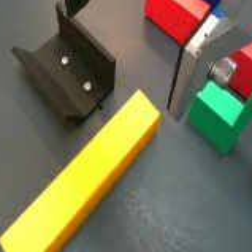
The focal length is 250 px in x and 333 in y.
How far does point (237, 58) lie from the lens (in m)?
0.335

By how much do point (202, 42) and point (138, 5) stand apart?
1.123 feet

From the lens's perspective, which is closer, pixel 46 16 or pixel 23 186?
pixel 23 186

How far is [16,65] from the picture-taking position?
36.3 centimetres

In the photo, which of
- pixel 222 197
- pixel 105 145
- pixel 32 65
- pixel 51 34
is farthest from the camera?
pixel 51 34

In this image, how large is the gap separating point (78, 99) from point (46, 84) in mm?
46

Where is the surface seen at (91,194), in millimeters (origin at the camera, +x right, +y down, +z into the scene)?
(-37, 53, 261)

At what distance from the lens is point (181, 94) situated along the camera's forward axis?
0.428ft

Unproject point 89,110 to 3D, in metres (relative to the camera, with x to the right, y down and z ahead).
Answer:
(-0.050, -0.016, 0.333)

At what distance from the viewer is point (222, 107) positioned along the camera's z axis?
0.301m

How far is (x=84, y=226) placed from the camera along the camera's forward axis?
28.4 cm

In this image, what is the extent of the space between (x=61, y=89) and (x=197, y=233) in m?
0.218

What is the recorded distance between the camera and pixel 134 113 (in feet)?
0.984

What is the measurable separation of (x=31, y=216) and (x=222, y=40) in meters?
0.220

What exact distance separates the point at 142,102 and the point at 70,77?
0.375 feet

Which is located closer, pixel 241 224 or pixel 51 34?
pixel 241 224

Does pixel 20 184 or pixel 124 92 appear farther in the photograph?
pixel 124 92

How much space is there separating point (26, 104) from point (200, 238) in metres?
0.257

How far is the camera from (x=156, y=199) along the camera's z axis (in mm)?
301

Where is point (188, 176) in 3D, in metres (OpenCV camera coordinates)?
(0.075, 0.046, 0.314)

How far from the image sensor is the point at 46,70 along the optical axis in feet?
1.157

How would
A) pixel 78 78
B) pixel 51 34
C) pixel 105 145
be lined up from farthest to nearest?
pixel 51 34
pixel 78 78
pixel 105 145

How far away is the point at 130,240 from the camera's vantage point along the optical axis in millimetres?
282
